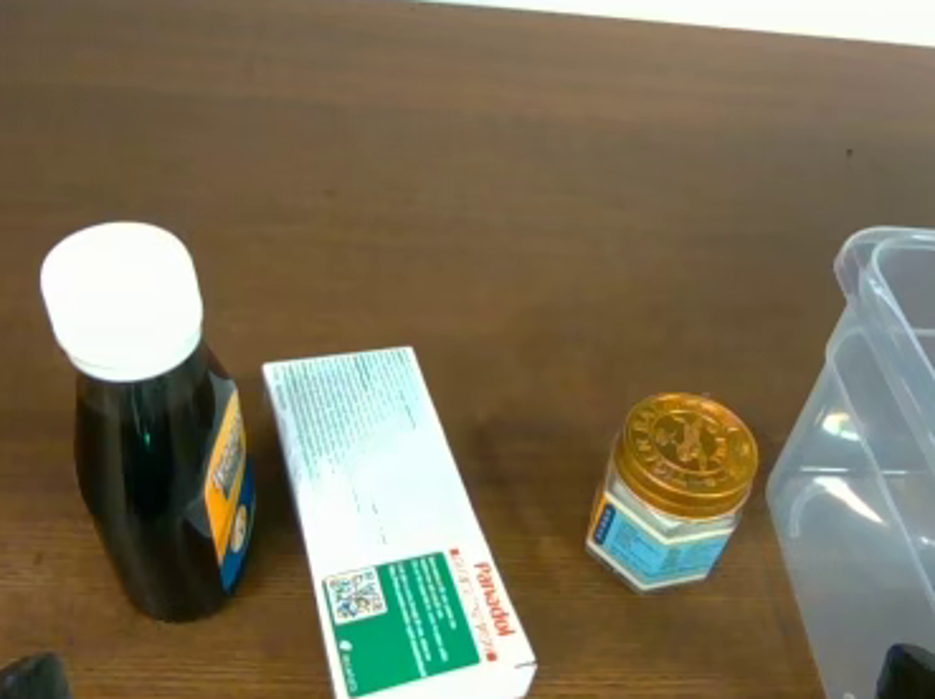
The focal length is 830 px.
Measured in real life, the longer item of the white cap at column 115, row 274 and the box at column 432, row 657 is the box.
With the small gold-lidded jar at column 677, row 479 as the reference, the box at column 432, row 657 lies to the left in the picture.
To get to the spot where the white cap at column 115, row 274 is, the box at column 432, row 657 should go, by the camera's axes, 3 inches to the left, 4 inches up and 1 inch back.
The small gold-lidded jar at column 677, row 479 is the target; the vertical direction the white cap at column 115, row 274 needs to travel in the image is down.
